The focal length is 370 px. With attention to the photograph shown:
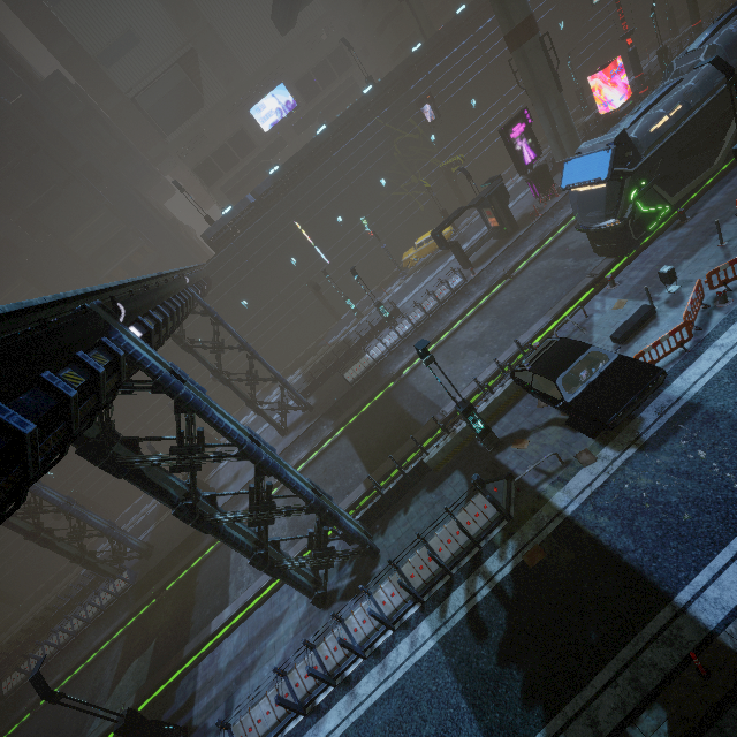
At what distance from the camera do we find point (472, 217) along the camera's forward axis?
115 feet

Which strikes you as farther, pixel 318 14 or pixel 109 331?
pixel 318 14

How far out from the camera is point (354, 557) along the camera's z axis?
14227mm

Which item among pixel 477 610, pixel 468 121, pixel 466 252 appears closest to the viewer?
pixel 477 610

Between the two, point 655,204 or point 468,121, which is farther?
point 468,121

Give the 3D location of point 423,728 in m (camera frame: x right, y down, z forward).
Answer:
(1.34, 8.81, 9.02)

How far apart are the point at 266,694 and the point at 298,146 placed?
51519 mm

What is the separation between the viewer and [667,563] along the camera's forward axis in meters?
8.39

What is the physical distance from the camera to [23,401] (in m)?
5.19

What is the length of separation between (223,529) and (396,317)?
813 inches

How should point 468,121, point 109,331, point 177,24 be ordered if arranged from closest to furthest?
1. point 109,331
2. point 468,121
3. point 177,24

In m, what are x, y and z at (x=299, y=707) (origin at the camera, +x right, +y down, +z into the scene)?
(-2.04, 10.12, 10.99)

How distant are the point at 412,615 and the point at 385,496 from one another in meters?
4.26

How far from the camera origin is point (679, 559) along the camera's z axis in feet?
27.3

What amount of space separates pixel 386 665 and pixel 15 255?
177ft

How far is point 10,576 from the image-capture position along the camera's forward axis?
116 feet

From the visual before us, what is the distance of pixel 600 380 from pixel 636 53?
31.7 m

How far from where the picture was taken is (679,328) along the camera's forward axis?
11.5 m

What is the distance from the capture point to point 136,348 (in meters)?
9.46

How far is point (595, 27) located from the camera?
38125mm

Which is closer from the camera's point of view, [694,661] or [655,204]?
[694,661]

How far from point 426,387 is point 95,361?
16620 mm

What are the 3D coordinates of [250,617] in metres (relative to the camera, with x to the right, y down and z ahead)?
(-4.93, 10.41, 15.38)
